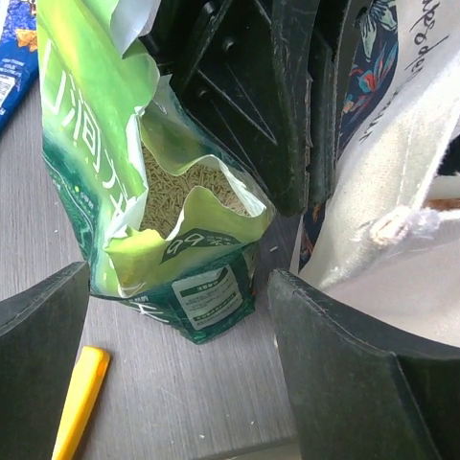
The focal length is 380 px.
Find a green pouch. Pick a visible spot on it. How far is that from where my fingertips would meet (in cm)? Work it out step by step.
Where the fingertips would meet: pixel (177, 275), depth: about 14.9 cm
Green pouch: pixel (83, 146), depth: about 23.0 cm
Ahead = object depth - fingertip depth = 23.0 - 14.9 = 8.1 cm
Right of the fingertips: about -5.9 cm
Down from the fingertips: about -6.9 cm
Total distance = sqrt(ahead^2 + right^2 + down^2) = sqrt(8.1^2 + (-5.9)^2 + (-6.9)^2) = 12.2 cm
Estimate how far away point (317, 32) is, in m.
0.144
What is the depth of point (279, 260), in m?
0.346
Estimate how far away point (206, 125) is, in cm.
17.9
